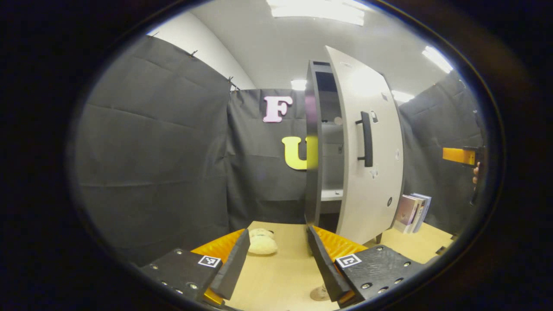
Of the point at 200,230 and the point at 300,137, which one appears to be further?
the point at 300,137

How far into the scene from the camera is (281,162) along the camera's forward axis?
1.139 m

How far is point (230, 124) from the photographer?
1.237 m

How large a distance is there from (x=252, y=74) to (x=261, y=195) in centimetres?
312.8

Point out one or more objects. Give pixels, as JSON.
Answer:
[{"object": "coaster", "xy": [320, 294]}, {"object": "cabinet", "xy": [314, 142]}, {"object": "table", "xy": [281, 276]}, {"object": "door", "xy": [371, 142]}]

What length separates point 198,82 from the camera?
0.847 m

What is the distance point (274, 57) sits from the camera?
208.9cm

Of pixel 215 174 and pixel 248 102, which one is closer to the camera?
pixel 215 174

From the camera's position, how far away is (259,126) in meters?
1.267

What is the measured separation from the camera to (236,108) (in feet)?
4.218

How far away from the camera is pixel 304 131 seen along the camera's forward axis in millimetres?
1255

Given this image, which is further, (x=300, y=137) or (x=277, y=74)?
(x=277, y=74)

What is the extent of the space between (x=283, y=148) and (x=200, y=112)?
788mm

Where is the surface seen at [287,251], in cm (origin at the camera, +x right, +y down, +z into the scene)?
(5.6, 51.0, 51.4)

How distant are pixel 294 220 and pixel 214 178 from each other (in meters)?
0.751

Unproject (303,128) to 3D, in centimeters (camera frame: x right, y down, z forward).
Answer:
(25.8, -30.1, 126.5)

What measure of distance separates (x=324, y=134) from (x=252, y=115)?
2.687 ft

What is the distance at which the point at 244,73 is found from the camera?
2.510m
